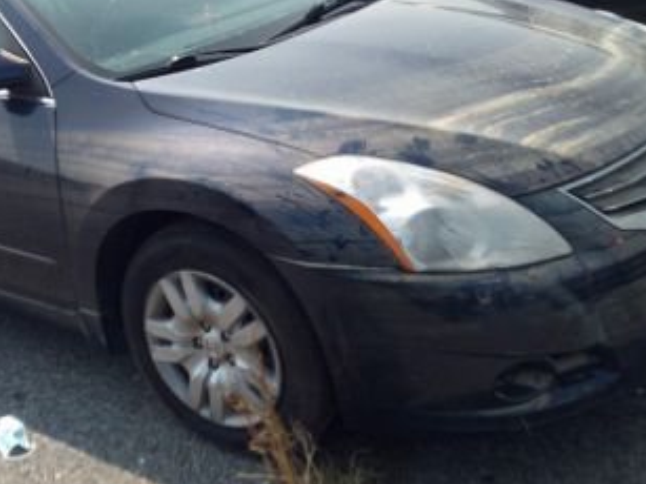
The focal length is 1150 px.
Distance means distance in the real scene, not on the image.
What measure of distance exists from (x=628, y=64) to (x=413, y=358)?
4.12 ft

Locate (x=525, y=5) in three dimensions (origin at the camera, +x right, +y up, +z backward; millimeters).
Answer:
(692, 819, -4054)

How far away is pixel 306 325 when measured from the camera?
2.94m

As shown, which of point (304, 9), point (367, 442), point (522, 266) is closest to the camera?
point (522, 266)

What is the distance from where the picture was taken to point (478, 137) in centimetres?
296

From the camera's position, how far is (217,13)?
3771 mm

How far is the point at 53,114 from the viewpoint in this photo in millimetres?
3360

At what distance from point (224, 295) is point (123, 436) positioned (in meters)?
0.66

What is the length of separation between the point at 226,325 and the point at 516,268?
31.5 inches

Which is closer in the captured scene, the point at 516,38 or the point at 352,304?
the point at 352,304

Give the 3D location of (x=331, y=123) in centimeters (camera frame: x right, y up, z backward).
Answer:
(2, 31, -303)

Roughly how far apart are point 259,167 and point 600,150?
86cm

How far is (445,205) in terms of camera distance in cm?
282

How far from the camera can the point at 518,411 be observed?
9.39ft

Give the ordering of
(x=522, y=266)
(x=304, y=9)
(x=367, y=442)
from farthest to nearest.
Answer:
(x=304, y=9) > (x=367, y=442) > (x=522, y=266)

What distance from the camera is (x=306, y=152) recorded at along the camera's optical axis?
2.95m

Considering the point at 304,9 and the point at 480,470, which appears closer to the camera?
the point at 480,470

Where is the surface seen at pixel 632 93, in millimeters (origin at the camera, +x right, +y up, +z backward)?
(854, 414, -3306)

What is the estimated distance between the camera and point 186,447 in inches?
133

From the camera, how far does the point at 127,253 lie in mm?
3343

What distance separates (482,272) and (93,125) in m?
1.23

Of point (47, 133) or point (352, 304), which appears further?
point (47, 133)

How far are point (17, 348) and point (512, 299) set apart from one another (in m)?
2.04
